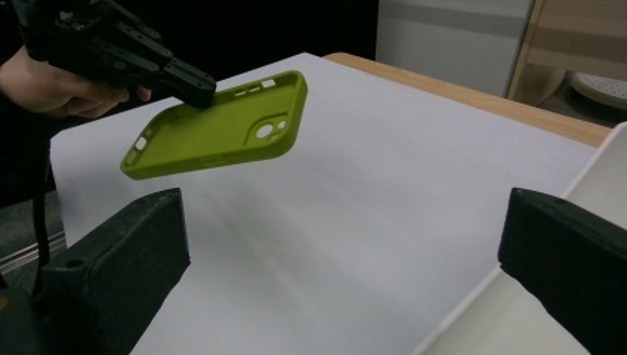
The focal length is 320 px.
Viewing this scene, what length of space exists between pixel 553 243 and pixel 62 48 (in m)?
0.291

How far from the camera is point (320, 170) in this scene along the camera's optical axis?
1.202 feet

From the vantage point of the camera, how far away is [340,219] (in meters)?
0.303

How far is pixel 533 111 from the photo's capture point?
18.26 inches

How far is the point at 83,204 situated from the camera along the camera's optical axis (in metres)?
0.354

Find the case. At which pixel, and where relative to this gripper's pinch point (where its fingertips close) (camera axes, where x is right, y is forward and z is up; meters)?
[222,126], offset (-0.076, 0.129, 0.044)

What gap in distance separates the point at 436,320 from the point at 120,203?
33.1 cm

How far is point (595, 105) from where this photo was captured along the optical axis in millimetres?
1576

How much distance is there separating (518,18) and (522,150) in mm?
1176

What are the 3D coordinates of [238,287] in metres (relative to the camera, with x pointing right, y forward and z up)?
(-0.059, 0.254, -0.088)

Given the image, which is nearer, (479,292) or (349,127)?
(479,292)

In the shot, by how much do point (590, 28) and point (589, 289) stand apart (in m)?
1.488

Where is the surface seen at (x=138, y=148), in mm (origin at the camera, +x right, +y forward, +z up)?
(-145, 265, 24)

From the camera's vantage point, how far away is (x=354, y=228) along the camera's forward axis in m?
0.292

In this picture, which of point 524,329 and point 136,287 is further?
point 524,329

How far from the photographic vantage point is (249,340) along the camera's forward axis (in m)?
0.219

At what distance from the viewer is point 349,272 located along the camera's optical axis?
255 mm

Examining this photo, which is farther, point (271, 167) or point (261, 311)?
point (271, 167)
